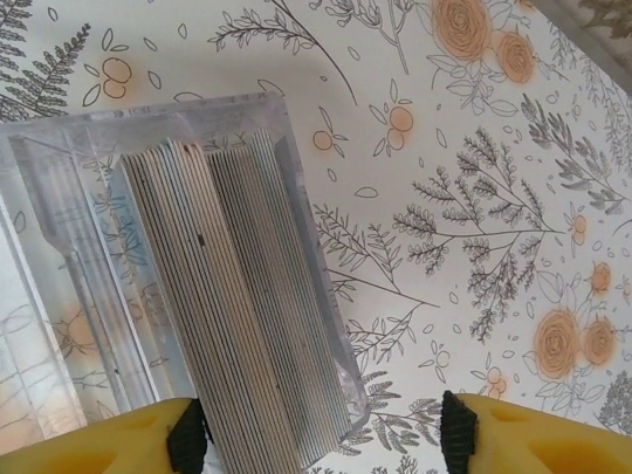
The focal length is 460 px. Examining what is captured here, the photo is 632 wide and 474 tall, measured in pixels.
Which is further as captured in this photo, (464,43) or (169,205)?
(464,43)

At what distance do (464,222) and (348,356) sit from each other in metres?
0.089

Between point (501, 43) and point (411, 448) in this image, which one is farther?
point (501, 43)

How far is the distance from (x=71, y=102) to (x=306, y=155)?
0.275 feet

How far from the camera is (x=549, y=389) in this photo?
0.252m

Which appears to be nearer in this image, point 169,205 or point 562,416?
point 169,205

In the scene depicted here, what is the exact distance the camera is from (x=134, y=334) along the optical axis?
15.2cm

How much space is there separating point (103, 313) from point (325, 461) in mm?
106

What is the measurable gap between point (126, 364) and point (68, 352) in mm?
18

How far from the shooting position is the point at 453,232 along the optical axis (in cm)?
22.0

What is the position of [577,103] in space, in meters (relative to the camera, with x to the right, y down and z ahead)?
(0.155, -0.079, 0.269)

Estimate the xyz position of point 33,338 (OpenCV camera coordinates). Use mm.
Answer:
(-87, 31, 139)

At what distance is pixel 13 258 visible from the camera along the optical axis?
137 mm

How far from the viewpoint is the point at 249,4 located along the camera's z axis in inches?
6.85

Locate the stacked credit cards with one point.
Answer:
(233,314)

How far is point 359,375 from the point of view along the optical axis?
0.193 m

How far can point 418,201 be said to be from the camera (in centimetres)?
21.0

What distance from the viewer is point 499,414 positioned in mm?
78
